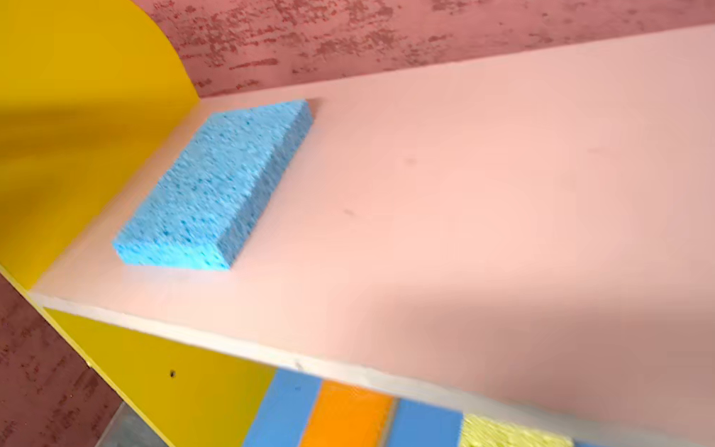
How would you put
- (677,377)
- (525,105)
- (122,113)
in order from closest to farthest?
1. (677,377)
2. (525,105)
3. (122,113)

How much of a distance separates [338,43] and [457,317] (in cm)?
34.3

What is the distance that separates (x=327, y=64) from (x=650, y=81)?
298mm

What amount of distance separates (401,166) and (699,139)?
0.367 ft

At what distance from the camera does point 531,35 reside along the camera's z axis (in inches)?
16.03

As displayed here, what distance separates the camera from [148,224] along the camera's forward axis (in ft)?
0.79

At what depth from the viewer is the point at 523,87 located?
26.2 cm

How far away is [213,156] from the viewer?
273 millimetres

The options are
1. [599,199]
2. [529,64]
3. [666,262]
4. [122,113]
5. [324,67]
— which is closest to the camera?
[666,262]

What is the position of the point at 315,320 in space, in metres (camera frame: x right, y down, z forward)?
(-0.018, 0.035, 0.187)

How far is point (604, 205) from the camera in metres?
0.19

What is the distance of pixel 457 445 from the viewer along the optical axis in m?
0.41

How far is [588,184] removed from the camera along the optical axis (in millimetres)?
203

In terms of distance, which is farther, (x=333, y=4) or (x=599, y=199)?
(x=333, y=4)

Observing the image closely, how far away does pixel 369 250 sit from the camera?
0.681 feet

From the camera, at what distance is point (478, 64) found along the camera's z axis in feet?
0.96

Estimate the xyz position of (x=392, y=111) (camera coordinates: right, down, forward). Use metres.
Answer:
(0.017, -0.060, 0.282)

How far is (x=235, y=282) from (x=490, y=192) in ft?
0.38

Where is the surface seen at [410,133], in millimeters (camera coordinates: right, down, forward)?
(25, -45, 262)

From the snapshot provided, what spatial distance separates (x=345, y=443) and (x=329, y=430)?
1.8 centimetres

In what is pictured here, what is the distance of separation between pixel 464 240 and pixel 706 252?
7.1cm

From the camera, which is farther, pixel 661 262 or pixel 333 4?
pixel 333 4

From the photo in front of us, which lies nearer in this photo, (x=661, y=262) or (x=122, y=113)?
(x=661, y=262)
